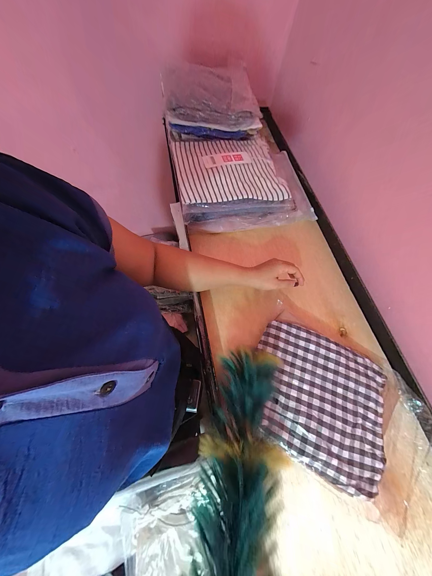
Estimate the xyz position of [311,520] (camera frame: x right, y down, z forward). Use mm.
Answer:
(161, 390, 322)

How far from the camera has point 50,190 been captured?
0.640ft

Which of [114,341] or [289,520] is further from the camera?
[289,520]

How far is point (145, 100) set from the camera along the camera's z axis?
64.6cm

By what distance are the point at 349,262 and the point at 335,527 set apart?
51.4cm

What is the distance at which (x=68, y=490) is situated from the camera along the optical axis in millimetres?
166

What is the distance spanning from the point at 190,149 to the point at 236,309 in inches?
17.94

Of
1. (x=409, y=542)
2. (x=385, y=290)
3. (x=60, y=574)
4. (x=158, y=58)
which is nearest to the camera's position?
(x=409, y=542)

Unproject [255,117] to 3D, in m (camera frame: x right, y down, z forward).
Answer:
(0.110, -0.470, 0.529)

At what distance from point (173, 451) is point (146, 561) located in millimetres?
303

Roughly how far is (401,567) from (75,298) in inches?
24.69

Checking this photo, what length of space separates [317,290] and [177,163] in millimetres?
490

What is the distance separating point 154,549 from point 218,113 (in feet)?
3.374

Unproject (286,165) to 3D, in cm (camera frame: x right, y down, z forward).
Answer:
(22.1, -38.3, 59.7)

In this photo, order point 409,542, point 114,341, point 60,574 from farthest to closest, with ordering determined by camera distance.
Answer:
point 60,574, point 409,542, point 114,341

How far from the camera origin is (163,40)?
1.465 ft

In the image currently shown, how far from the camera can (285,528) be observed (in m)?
0.322

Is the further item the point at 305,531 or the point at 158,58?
the point at 158,58

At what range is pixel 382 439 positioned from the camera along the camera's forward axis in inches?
13.98

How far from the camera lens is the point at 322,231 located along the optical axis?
1.825ft

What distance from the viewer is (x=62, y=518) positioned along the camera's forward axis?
0.163 meters

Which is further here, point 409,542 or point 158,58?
point 158,58

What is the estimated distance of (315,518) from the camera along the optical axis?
1.059 feet
